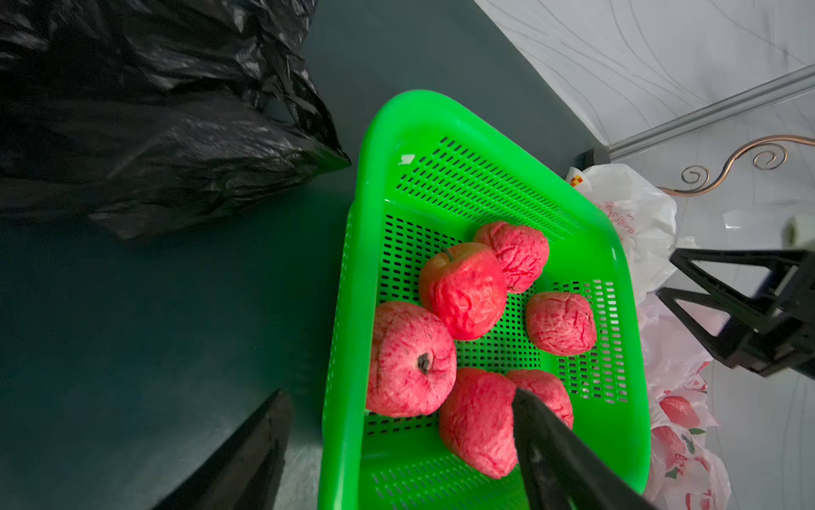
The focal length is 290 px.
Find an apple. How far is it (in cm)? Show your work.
Position in the image: (462, 280)
Endpoints: (436, 255), (497, 321)
Apparent span = √((497 - 436)² + (321 - 255)²) = 90 px
True span ≈ 6.8 cm
Depth = focal length · true span / apparent span = 290 · 6.8 / 90 = 21.9 cm
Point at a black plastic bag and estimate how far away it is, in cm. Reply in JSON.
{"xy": [140, 87], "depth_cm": 13.7}
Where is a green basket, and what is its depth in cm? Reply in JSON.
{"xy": [445, 177], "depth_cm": 24.2}
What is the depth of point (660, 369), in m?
0.45
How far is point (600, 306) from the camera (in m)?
0.35
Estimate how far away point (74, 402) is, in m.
0.13
